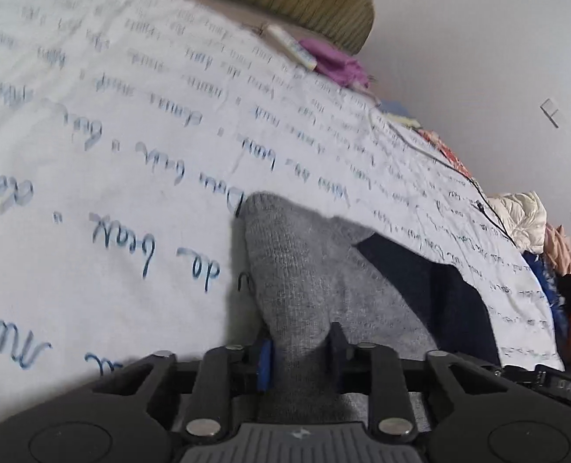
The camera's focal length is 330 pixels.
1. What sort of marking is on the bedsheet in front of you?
It has rows of dark, cursive-style writing printed on it.
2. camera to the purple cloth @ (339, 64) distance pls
In this image, the depth of the purple cloth @ (339, 64) is roughly 81.7 centimetres.
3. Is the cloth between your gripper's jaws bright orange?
No, it's grey.
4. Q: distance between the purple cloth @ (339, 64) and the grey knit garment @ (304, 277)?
From the purple cloth @ (339, 64) to the grey knit garment @ (304, 277) it is 84.3 centimetres.
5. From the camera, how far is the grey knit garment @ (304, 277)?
The depth of the grey knit garment @ (304, 277) is 14.3 centimetres.
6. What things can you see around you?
A bedsheet, grey and dark fabric, purple cloth, a cable, other fabrics and a wall.
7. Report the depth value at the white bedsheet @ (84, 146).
From the lens, the white bedsheet @ (84, 146) is about 14.8 centimetres away.
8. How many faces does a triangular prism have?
Five faces.
